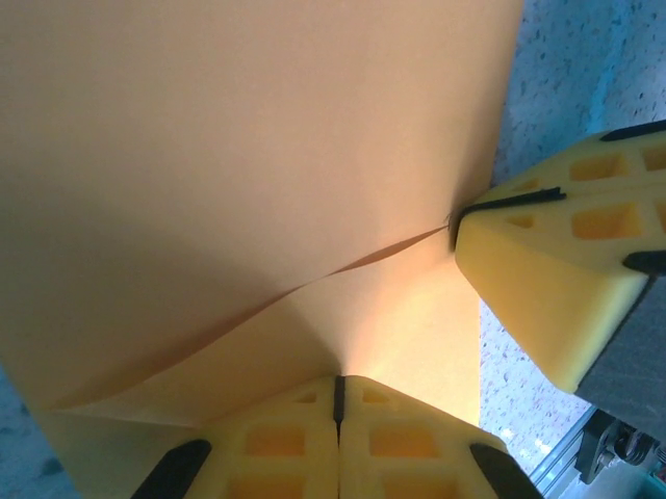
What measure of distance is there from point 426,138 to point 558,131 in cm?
5.4

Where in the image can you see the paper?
(239, 156)

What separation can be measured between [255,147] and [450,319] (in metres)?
0.076

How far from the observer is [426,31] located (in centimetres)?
7.2

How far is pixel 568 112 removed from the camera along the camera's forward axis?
111 millimetres

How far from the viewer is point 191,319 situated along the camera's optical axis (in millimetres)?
66

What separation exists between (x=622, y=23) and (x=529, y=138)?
0.045 meters

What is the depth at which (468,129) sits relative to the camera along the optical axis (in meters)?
0.089

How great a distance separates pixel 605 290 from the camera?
6.5 centimetres

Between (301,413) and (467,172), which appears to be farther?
(467,172)

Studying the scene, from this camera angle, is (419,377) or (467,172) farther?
(419,377)

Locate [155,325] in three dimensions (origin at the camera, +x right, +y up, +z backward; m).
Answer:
(-0.027, -0.012, -0.062)

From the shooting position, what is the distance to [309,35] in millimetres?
60

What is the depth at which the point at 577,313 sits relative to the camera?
71 mm

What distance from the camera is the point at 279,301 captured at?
75 mm

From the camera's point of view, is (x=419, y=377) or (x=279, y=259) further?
(x=419, y=377)

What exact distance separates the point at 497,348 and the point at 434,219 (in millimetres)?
70

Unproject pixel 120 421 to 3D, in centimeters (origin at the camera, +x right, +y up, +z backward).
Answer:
(-3.4, -2.8, -6.5)
